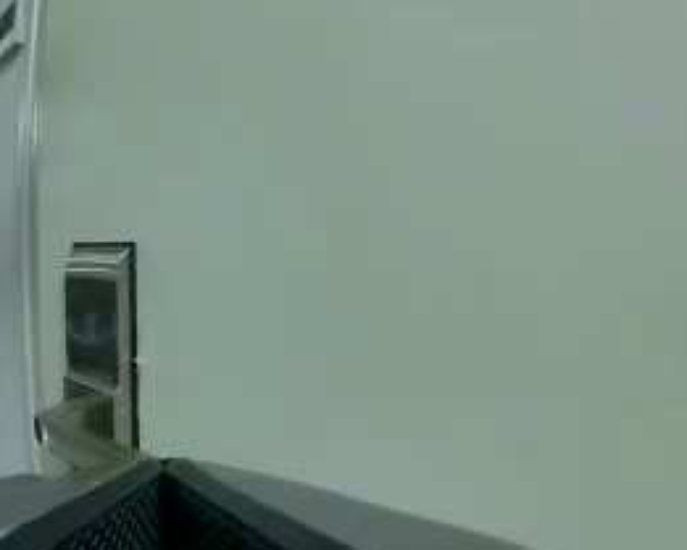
In the depth comparison of the spot at pixel (459, 280) and the spot at pixel (251, 377), the closer one is the spot at pixel (459, 280).
The distance between the lens and the spot at pixel (209, 114) is 8.5 inches.
Judging by eye, the spot at pixel (388, 393) is 7.6 inches from the camera.
